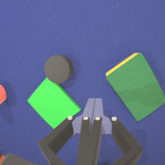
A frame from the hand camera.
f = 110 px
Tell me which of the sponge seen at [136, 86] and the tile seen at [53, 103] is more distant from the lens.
tile
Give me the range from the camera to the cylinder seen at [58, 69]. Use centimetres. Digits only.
18.4
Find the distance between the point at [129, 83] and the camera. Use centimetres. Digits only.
15.3
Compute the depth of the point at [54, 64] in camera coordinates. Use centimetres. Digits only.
18.3
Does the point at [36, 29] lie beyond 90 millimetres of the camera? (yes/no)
yes
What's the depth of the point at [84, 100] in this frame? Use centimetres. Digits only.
21.3
